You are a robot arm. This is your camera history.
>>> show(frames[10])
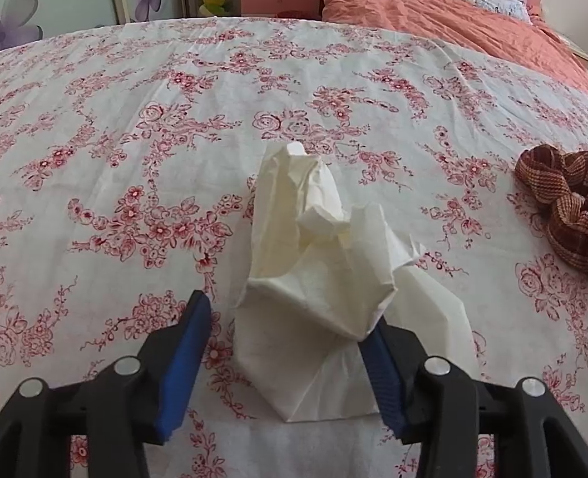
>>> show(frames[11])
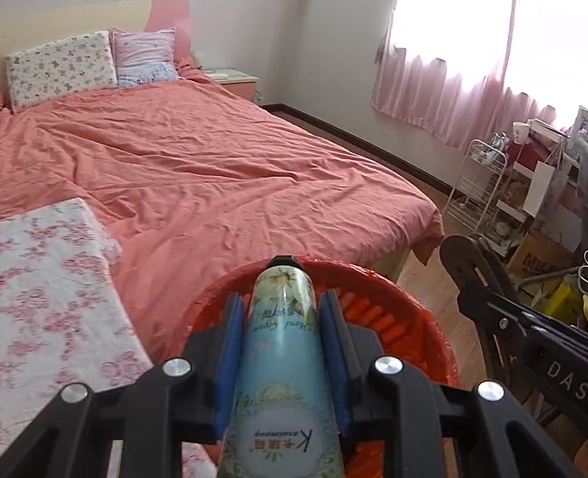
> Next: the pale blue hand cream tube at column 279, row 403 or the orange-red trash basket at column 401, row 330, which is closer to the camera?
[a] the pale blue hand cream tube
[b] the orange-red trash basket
a
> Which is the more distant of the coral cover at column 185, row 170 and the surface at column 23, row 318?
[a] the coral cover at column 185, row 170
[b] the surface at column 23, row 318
a
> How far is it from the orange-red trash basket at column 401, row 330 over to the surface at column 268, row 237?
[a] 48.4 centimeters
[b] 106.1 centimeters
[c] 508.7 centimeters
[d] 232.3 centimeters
a
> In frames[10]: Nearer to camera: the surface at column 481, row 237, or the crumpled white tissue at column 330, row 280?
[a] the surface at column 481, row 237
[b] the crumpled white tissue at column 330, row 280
b
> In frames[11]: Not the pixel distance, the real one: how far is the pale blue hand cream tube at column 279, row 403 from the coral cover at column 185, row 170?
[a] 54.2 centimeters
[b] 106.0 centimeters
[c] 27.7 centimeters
b
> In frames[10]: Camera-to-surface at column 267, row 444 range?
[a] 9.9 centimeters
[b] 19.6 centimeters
a
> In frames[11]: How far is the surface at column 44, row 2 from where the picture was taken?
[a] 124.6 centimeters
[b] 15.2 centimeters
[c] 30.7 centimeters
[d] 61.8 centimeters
a
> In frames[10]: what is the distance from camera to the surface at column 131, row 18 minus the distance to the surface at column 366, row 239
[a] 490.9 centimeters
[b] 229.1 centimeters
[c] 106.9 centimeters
c
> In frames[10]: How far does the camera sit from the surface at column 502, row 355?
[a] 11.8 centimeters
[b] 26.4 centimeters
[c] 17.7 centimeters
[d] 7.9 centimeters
a
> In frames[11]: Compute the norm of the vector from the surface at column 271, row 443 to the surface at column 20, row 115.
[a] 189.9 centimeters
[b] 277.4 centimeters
a
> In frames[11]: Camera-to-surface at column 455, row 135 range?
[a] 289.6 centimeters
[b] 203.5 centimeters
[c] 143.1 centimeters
b
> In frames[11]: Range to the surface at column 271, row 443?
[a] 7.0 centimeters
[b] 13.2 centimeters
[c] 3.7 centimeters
a
